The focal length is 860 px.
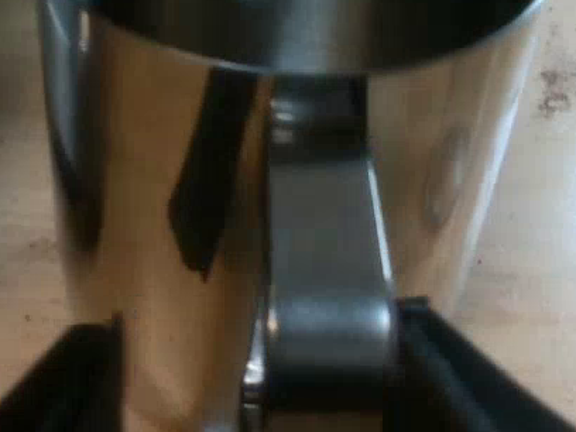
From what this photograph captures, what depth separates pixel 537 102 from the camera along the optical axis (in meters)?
0.244

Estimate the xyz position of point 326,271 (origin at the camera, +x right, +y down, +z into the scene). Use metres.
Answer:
(0.004, 0.006, 0.087)

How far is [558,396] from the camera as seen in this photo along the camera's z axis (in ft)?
0.589

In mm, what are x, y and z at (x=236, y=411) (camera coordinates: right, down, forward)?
(-9, 34, 149)

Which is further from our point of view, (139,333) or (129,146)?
(139,333)

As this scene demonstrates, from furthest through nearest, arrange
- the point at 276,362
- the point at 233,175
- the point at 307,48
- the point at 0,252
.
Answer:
the point at 0,252 > the point at 307,48 > the point at 233,175 > the point at 276,362

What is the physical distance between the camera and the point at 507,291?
19.7cm

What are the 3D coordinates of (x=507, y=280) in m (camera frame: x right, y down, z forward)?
(0.049, 0.014, 0.199)

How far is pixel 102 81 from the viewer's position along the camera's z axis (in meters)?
0.106

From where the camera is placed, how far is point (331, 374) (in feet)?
0.266

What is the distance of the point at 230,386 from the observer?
0.471 ft

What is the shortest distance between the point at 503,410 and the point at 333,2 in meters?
0.097

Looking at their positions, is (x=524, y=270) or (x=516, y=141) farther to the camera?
(x=516, y=141)

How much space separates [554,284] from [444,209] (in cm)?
8.4

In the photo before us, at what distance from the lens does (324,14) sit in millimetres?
166

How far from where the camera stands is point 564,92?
24.8 centimetres

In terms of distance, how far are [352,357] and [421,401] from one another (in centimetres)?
2.2

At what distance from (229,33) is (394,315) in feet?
0.322

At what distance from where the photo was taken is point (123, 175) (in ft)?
0.380

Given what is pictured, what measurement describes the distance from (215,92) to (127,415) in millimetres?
90

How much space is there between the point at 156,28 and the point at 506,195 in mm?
102

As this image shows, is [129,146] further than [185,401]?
No

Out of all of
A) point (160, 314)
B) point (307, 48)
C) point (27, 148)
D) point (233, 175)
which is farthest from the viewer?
point (27, 148)
